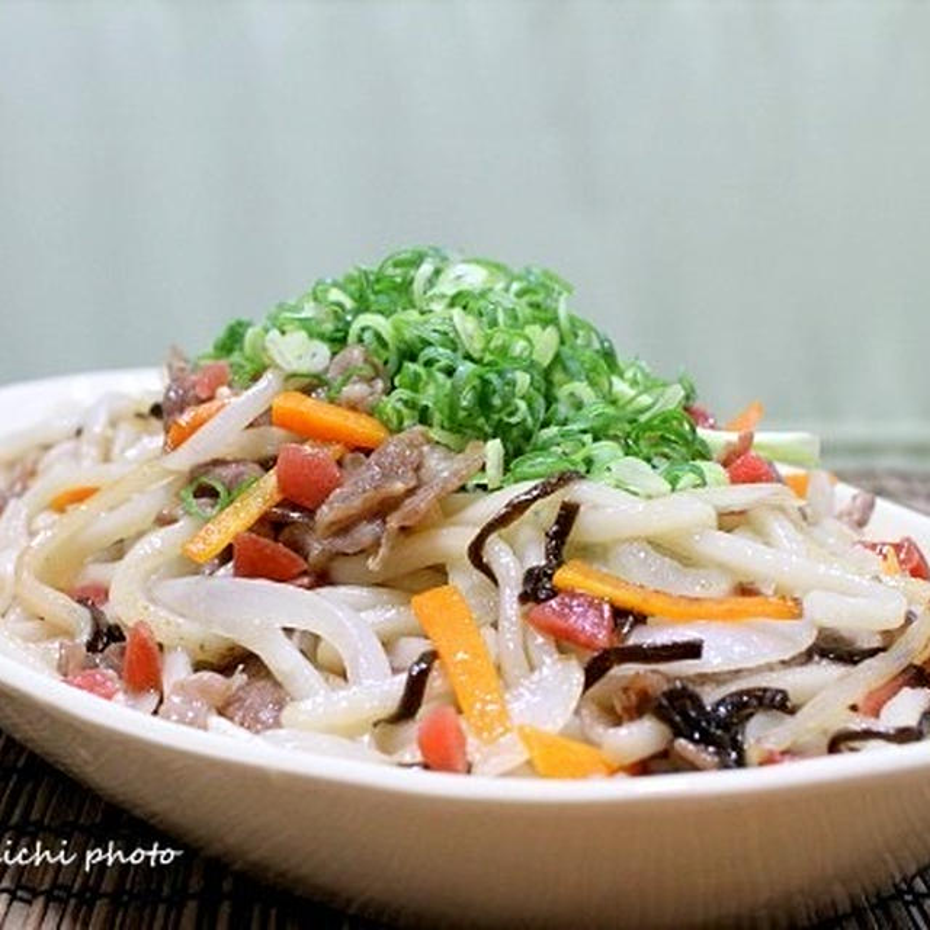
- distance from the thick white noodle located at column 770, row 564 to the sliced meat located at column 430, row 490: 2.5 inches
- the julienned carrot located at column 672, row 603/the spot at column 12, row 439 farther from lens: The spot at column 12, row 439
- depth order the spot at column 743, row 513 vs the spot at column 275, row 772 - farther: The spot at column 743, row 513
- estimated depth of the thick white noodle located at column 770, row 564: 16.4 inches
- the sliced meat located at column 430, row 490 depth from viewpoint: 16.4 inches
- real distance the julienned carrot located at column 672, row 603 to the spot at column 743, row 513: 1.8 inches
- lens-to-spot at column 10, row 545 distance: 18.8 inches
